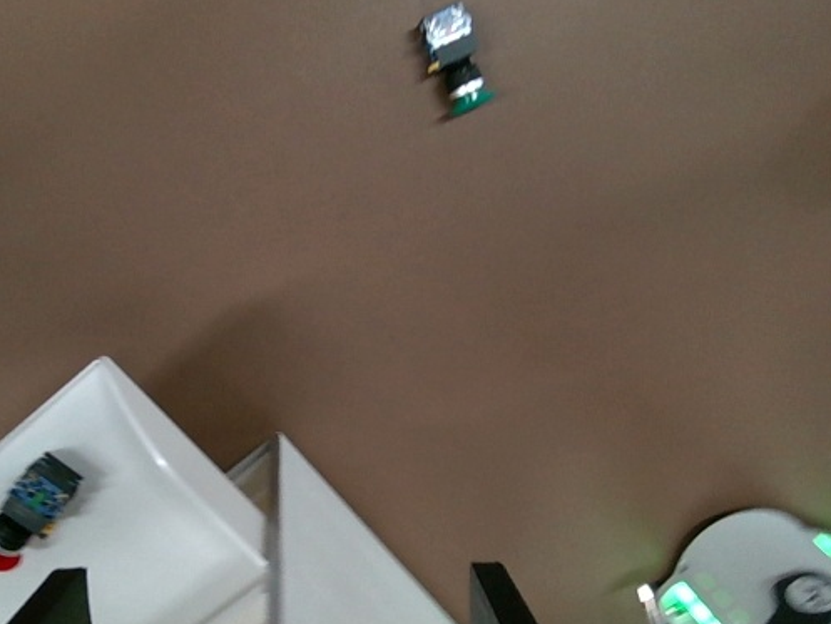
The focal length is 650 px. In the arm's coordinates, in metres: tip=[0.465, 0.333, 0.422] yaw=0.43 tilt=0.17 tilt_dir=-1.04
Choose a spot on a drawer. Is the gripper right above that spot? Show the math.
Drawer: pixel (171, 522)
Where the gripper would land: (297, 273)
Offset right in the picture ≈ -0.092 m
Offset up in the picture ≈ -0.150 m
Picture right, in the arm's axes = (cos(yaw), sin(yaw)) = (cos(0.43), sin(0.43)) = (0.909, 0.417)
Picture up, in the arm's axes = (-sin(yaw), cos(yaw)) = (-0.417, 0.909)
Move = offset right × picture right + offset up × picture up = -0.092 × (0.909, 0.417) + (-0.150) × (-0.417, 0.909) = (-0.021, -0.175) m
Target = tip + move = (0.465, 0.333) + (-0.021, -0.175) = (0.444, 0.158) m
Distance to move = √((-0.021)² + (-0.175)²) = 0.176 m
Lined up (within 0.02 m)? 0.176 ≥ 0.02, so no
